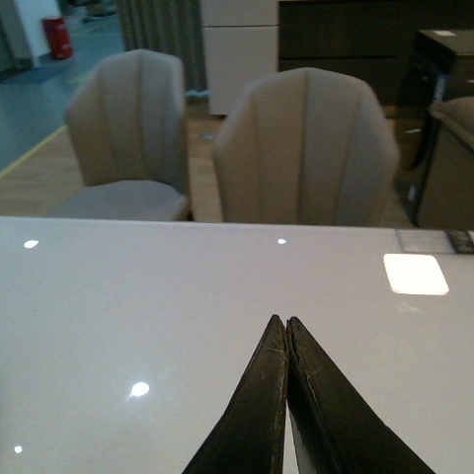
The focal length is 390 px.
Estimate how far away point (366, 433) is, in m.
0.064
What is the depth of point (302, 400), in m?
0.078
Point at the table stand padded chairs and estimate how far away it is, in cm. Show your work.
Position in the image: (307, 149)
Edge pixels: (213, 145), (397, 148)
Size in the image = √((397 − 213)² + (148 − 145)²) = 184 px
Physical size ≈ 42.9 cm
Distance = focal length × physical size / size in the image = 390 × 42.9 / 184 = 90.9 cm
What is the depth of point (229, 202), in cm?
97.6
